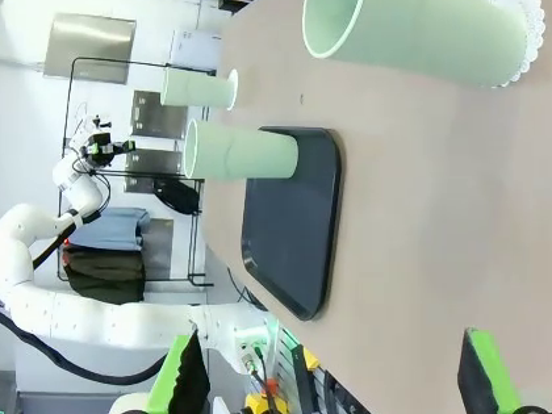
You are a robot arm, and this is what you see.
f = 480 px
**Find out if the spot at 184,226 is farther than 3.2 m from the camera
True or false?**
true

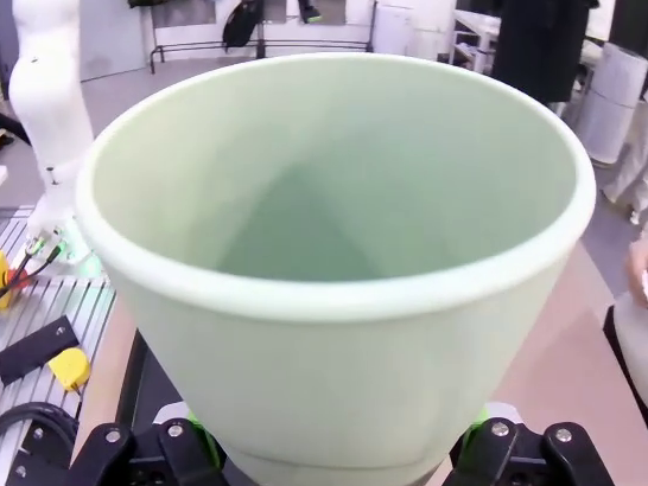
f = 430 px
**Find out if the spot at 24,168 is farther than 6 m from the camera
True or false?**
false

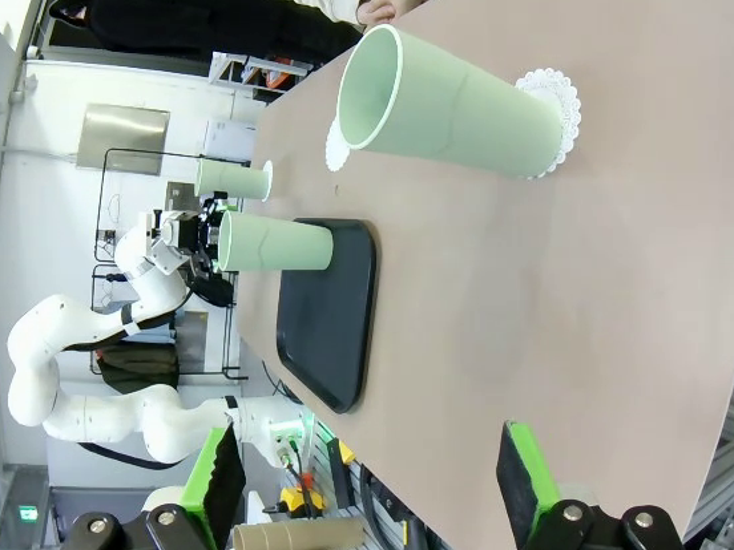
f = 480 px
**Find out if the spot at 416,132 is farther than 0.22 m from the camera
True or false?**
true

